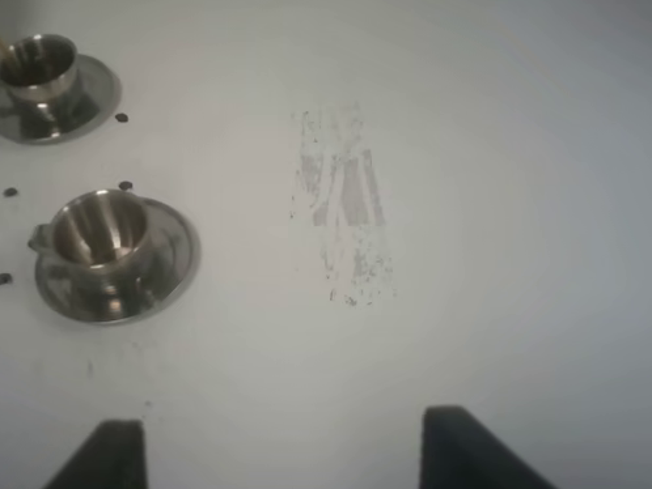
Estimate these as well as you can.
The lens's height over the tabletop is 36 centimeters.
